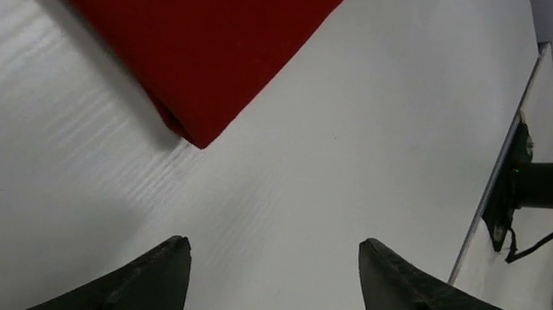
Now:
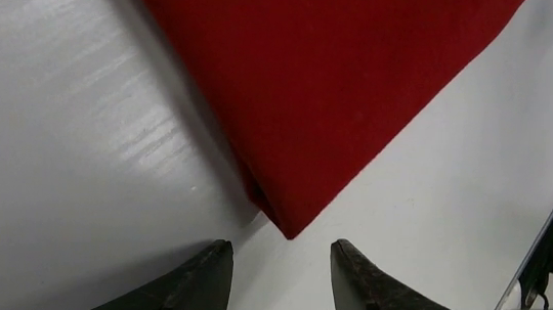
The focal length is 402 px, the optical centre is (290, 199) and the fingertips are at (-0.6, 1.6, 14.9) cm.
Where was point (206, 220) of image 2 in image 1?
[132, 151]
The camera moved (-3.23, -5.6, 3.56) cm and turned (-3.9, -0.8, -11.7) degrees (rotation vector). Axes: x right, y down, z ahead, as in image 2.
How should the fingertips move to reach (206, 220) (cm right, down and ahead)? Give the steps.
Same point in image 1: (132, 151)
Lens distortion: small
Corrected for the turn = (132, 151) rotated by (3.9, 0.8, 11.7) degrees = (152, 93)
Shift in y = 93 − 220 = -127 px
Pixels from centre = 93 − 199 = -106 px
Depth = (focal length × move down − pixels from centre × move ahead) / shift = (402 × (-5.6) − (-106) × 3.56) / (-127) = (-2251.2 − (-377.36)) / (-127) = -1873.84 / (-127) = 14.8 cm
Right of the camera = (x − centre x) × depth / focal length = (206 − 290) × 14.8 / 402 = -3.1 cm
Down from the camera = (y − centre y) × depth / focal length = (220 − 199) × 14.8 / 402 = 0.8 cm
Offset = (right, down, depth) − fingertips = (-3.1, 0.8, 14.8) − (-0.6, 1.6, 14.9) = (-2.5, -0.8, -0.1) cm
Is that point where the fingertips would close? maybe
